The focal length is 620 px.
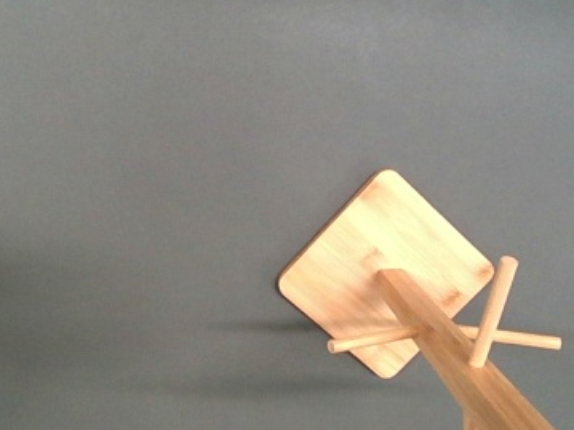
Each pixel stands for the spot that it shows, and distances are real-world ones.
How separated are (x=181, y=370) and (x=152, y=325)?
0.057 m

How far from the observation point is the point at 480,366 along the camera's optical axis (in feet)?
1.350

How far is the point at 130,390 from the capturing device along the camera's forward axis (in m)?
0.621

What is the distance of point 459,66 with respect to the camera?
59.6 cm

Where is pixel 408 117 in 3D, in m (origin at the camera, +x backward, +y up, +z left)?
(-0.600, 0.092, -0.114)

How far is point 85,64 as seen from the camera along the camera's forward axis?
555mm

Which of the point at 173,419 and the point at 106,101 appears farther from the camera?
the point at 173,419

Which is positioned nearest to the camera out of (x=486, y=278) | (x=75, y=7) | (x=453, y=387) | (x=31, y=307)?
(x=453, y=387)

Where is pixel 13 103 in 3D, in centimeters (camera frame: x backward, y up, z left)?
(-55.4, 10.3, 25.2)

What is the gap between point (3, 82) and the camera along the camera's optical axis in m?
0.550

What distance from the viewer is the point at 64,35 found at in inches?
21.60

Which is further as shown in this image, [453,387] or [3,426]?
[3,426]

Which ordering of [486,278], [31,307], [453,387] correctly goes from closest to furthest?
[453,387] < [31,307] < [486,278]

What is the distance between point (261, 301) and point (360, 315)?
0.328 ft

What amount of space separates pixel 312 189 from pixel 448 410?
0.283 meters

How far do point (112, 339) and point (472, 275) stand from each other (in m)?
0.365

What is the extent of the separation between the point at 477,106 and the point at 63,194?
1.320 ft

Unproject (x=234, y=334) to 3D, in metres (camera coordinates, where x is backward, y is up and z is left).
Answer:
(-0.622, -0.122, 0.054)

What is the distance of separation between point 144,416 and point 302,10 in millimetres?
432

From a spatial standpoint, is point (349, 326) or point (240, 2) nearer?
point (240, 2)

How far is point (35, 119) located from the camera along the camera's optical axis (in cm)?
55.9

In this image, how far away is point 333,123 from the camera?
0.593 metres

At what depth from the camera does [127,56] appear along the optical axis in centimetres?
55.9
